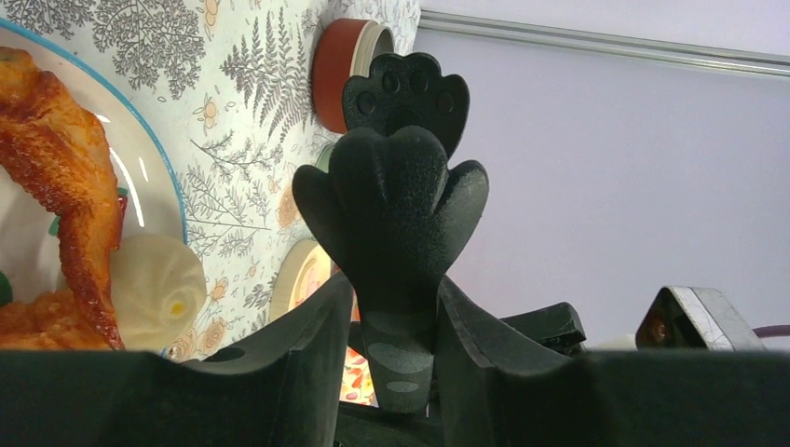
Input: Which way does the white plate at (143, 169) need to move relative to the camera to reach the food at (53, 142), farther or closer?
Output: closer
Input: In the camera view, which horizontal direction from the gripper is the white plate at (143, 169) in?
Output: left
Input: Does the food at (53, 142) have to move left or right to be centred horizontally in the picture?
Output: right
